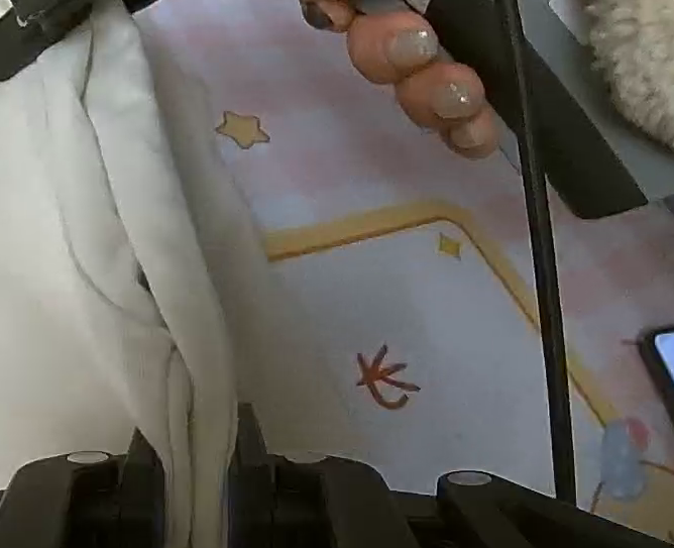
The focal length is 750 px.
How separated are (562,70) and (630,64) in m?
0.020

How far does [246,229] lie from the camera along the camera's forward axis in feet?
0.984

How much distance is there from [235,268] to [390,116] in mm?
163

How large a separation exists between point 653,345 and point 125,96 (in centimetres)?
28.5

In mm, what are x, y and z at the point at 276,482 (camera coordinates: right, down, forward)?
(-8, 30, 104)

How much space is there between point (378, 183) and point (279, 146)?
0.168ft

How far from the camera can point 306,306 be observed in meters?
0.296

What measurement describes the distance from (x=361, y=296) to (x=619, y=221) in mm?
208

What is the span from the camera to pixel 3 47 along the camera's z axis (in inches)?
8.37

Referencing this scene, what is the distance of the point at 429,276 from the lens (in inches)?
13.28

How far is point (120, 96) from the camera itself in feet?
0.680

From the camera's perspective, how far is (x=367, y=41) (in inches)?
7.64

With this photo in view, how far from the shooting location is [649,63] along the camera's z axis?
0.158 meters

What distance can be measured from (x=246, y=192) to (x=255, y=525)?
23.8cm

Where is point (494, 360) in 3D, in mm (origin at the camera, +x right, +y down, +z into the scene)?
(69, 37, 320)

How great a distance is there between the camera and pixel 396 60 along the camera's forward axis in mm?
192

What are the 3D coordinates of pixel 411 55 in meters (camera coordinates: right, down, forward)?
(0.020, -0.057, 0.191)

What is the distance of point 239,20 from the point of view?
41.1 cm
